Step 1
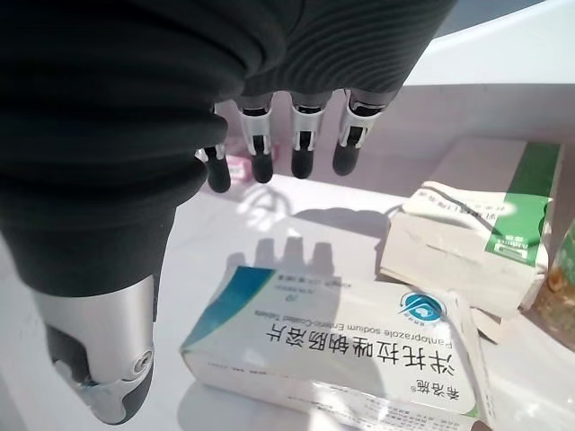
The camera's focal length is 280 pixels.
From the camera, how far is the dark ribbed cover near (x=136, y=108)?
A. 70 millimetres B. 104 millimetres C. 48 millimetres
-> C.
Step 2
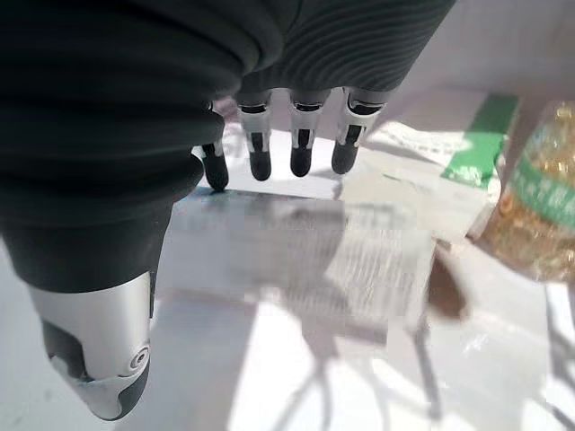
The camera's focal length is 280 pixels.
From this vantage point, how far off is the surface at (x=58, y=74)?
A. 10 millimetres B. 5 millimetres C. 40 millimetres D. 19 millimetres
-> C.
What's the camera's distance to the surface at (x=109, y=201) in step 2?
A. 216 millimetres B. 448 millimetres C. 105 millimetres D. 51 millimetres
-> D.
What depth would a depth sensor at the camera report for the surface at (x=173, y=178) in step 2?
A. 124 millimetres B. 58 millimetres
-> B.
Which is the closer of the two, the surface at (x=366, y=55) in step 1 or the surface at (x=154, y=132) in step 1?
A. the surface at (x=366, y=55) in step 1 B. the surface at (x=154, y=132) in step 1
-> B.
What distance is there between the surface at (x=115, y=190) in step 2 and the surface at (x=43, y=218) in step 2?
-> 12 millimetres
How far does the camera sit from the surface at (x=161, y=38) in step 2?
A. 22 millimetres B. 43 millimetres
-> B.
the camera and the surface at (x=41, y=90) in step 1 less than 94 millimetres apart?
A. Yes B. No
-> A.
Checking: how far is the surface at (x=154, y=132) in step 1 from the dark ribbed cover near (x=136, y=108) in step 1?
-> 5 millimetres
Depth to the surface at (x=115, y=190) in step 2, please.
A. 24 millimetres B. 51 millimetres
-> B.
